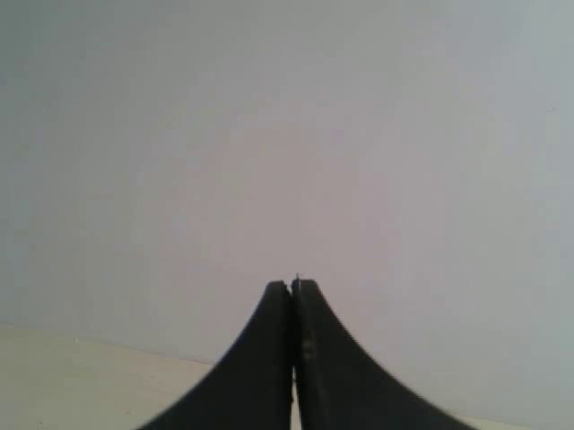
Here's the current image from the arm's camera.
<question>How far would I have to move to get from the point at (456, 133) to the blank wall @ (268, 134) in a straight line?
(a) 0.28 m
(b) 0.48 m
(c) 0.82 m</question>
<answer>(a) 0.28 m</answer>
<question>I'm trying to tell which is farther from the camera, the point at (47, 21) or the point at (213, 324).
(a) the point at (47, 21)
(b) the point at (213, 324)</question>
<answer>(b) the point at (213, 324)</answer>
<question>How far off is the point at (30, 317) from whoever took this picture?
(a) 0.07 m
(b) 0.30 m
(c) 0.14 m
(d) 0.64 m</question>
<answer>(d) 0.64 m</answer>
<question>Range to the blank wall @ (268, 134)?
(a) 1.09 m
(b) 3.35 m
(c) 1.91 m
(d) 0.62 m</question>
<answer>(d) 0.62 m</answer>
